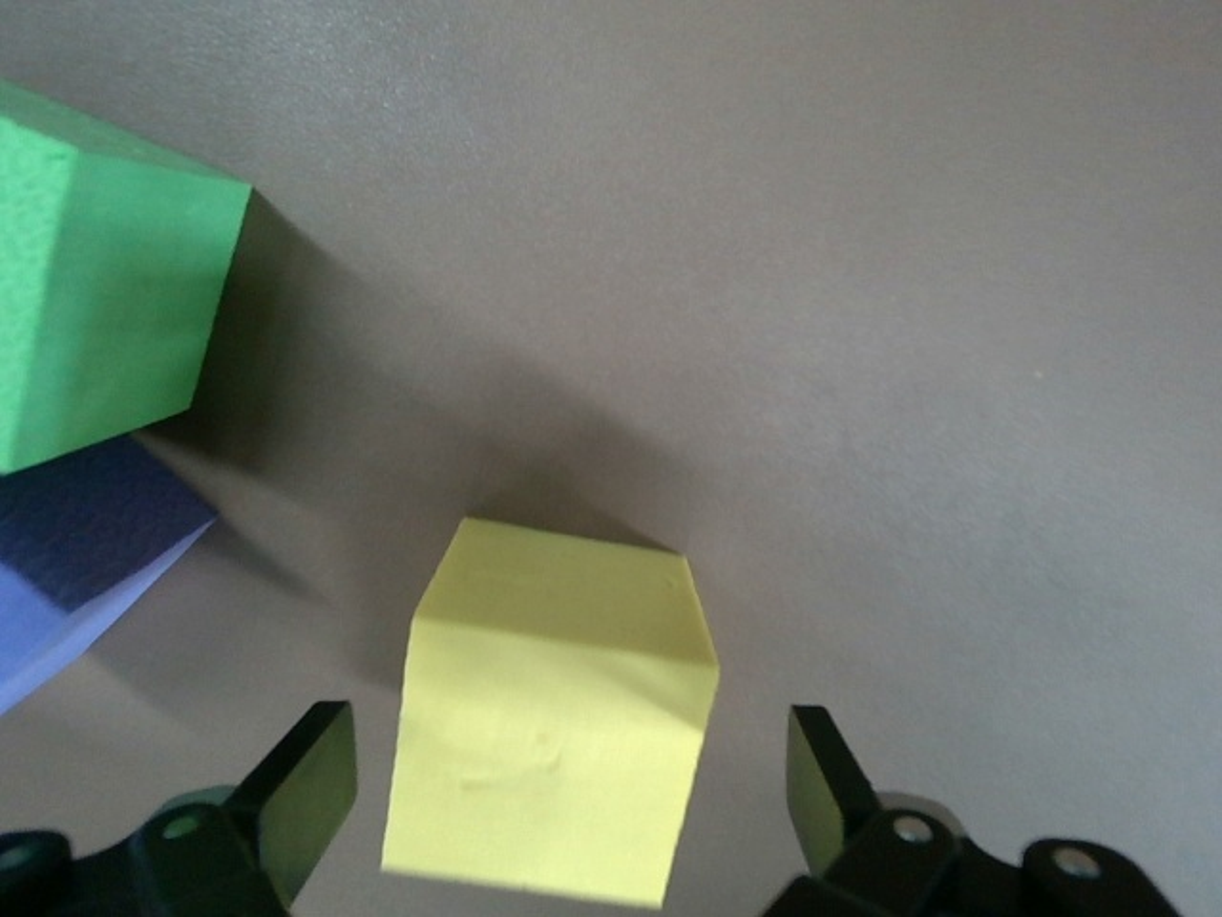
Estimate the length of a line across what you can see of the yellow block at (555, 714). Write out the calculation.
Physical span ≈ 6.0 cm
Opposite edges: (405, 689), (700, 739)
Span in the image = sqrt((700 - 405)^2 + (739 - 689)^2) = 299 px
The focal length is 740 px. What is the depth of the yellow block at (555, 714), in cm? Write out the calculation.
Distance from the camera = focal length * physical span / span in the image = 740 * 6.0 / 299 = 14.8 cm
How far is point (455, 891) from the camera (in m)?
0.23
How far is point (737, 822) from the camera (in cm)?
22.9
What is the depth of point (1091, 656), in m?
0.22
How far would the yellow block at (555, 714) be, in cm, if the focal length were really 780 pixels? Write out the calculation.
Distance from the camera = focal length * physical span / span in the image = 780 * 6.0 / 299 = 15.7 cm
